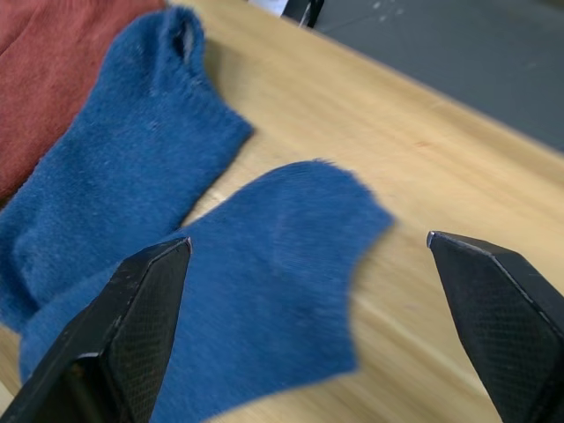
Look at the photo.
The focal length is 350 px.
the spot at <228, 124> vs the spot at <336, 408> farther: the spot at <228, 124>
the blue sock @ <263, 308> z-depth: 6 inches
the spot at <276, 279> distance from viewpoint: 6 inches
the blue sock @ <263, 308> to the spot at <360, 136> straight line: 4 inches
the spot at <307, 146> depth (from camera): 7 inches
